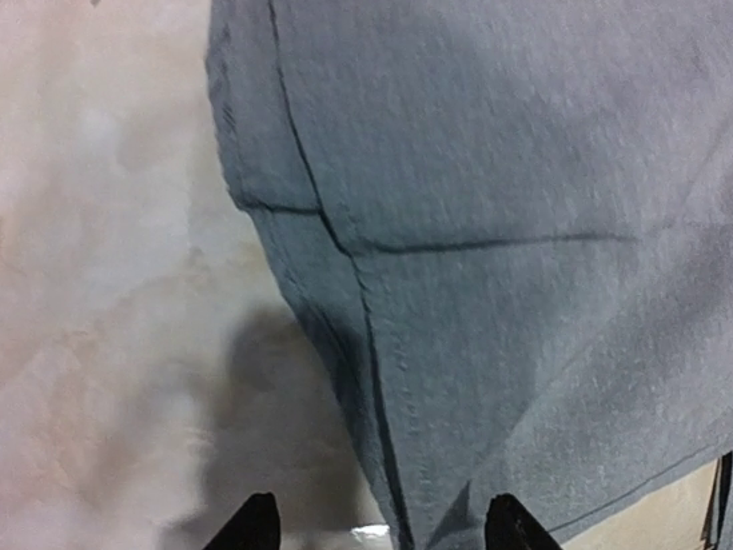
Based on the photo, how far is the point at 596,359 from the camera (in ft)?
0.410

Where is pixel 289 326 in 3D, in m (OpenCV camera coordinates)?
(-0.021, 0.014, 0.120)

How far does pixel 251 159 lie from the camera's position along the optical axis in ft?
0.398

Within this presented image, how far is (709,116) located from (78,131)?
221mm

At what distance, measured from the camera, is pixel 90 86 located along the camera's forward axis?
4.68 inches

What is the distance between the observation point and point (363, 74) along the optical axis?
125 mm

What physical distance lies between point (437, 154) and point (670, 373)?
10.5 centimetres

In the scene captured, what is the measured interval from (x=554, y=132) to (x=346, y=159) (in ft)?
0.213

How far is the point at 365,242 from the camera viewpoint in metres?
0.122

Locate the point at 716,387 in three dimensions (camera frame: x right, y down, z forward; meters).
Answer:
(0.124, 0.040, 0.125)

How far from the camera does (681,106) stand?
13.0 cm

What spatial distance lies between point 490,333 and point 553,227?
0.037 m

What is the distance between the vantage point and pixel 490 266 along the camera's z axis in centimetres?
12.4

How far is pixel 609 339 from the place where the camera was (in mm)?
125

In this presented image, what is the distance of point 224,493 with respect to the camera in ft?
0.381

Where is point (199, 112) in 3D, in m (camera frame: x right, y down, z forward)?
(-0.049, -0.047, 0.121)

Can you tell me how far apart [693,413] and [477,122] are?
0.124 meters

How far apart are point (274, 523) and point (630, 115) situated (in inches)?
6.33
